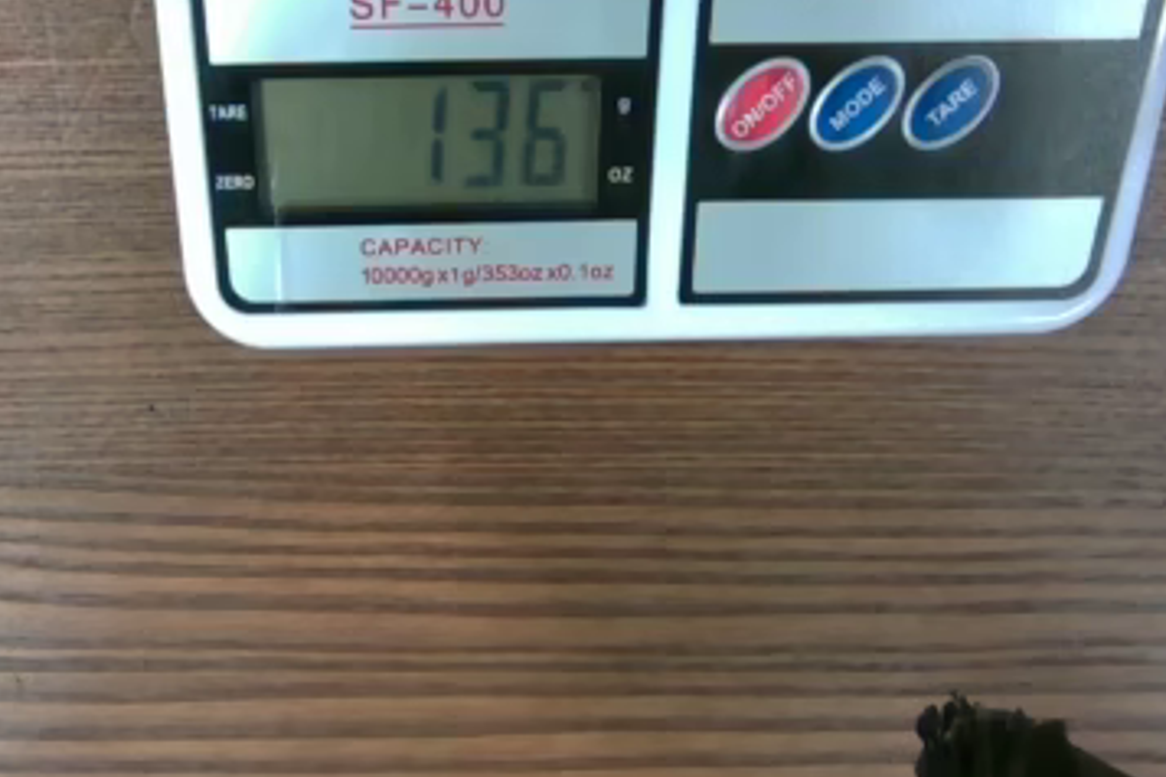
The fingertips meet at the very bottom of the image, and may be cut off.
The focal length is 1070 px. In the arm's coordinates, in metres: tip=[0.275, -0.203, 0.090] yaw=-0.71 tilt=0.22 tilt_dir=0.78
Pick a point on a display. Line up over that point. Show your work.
Display: at (380, 142)
Where the gripper would land: (446, 438)
Error right in the image ≈ -0.010 m
Error up in the image ≈ 0.053 m
Image right, in the arm's axes = (cos(yaw), sin(yaw)) = (cos(-0.71), sin(-0.71)) = (0.758, -0.652)
Image up, in the arm's axes = (-sin(yaw), cos(yaw)) = (0.652, 0.758)
Move = error right × image right + error up × image up = -0.010 × (0.758, -0.652) + 0.053 × (0.652, 0.758) = (0.027, 0.047) m
Goal = tip + move = (0.275, -0.203) + (0.027, 0.047) = (0.302, -0.156) m
Length of the move = √(0.027² + 0.047²) = 0.054 m
Lined up already (within 0.02 m)? 0.054 ≥ 0.02, so no
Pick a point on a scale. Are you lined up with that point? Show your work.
Scale: at (641, 73)
Where the gripper would land: (446, 438)
Error right in the image ≈ 0.028 m
Error up in the image ≈ 0.064 m
Image right, in the arm's axes = (cos(yaw), sin(yaw)) = (cos(-0.71), sin(-0.71)) = (0.758, -0.652)
Image up, in the arm's axes = (-sin(yaw), cos(yaw)) = (0.652, 0.758)
Move = error right × image right + error up × image up = 0.028 × (0.758, -0.652) + 0.064 × (0.652, 0.758) = (0.063, 0.030) m
Goal = tip + move = (0.275, -0.203) + (0.063, 0.030) = (0.338, -0.173) m
Length of the move = √(0.063² + 0.030²) = 0.070 m
Lined up (within 0.02 m)? 0.070 ≥ 0.02, so no
